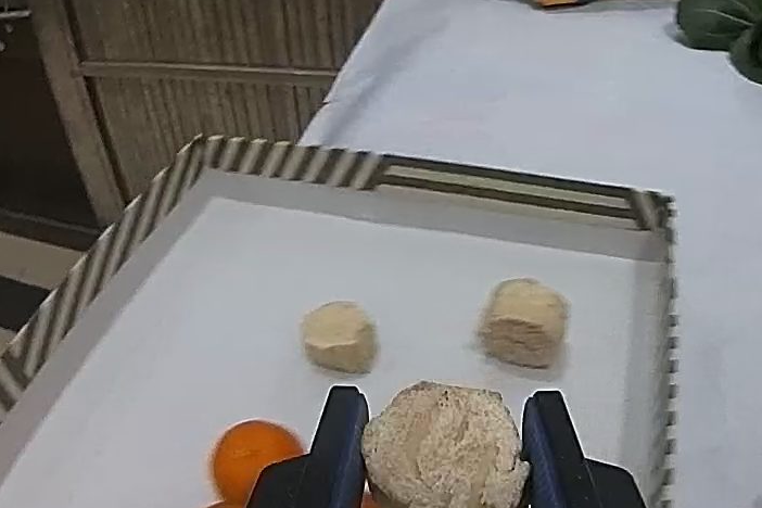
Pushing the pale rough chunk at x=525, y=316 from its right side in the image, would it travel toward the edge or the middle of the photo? the middle
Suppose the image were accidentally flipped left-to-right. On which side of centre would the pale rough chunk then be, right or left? left
